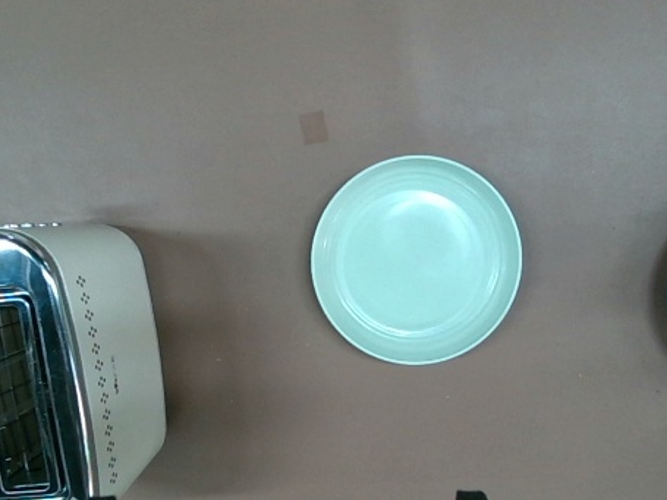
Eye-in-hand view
Prompt: Compared to 4 inches, is the plate at (x=415, y=258) wider? Answer yes or no.
Response: yes

Prompt: dist the toaster at (x=40, y=302) to the plate at (x=415, y=258)? Answer in inches.
Response: 13.0

Prompt: I need to know which of the plate at (x=415, y=258) and the toaster is farther from the camera.
Response: plate

